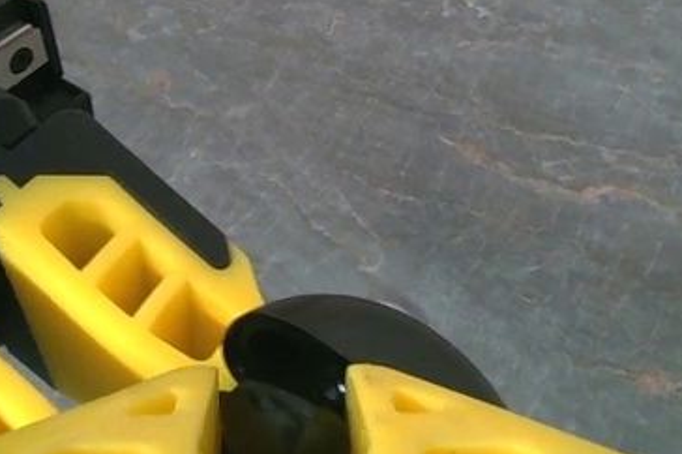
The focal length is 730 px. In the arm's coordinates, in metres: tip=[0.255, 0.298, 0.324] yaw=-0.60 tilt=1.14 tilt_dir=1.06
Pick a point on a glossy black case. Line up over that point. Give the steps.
Glossy black case: at (332, 355)
Where the gripper would land: (285, 399)
Offset right in the picture ≈ 0.006 m
Offset up in the picture ≈ 0.003 m
Picture right, in the arm's axes = (cos(yaw), sin(yaw)) = (cos(-0.60), sin(-0.60)) = (0.825, -0.565)
Picture up, in the arm's axes = (-sin(yaw), cos(yaw)) = (0.565, 0.825)
Move = offset right × picture right + offset up × picture up = 0.006 × (0.825, -0.565) + 0.003 × (0.565, 0.825) = (0.007, -0.001) m
Goal = tip + move = (0.255, 0.298) + (0.007, -0.001) = (0.262, 0.297) m
Distance to move = √(0.007² + (-0.001)²) = 0.007 m
Lined up before moving (within 0.02 m)? 0.007 < 0.02, so yes
